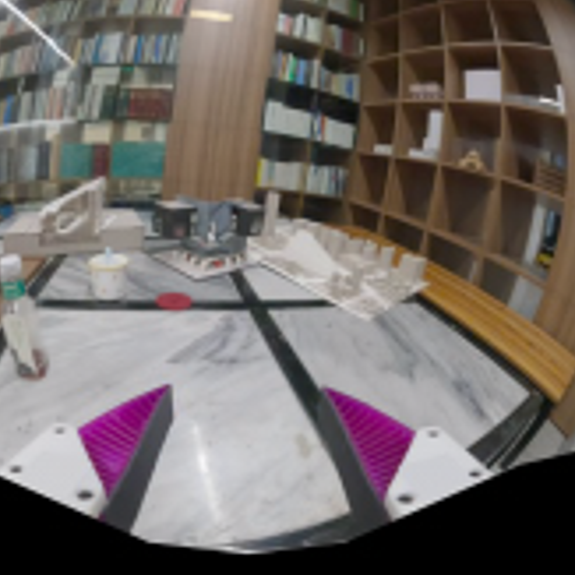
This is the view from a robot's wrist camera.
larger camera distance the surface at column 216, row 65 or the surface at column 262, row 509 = The surface at column 216, row 65.
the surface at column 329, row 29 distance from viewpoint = 211 cm.
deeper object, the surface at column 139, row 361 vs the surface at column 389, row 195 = The surface at column 389, row 195.
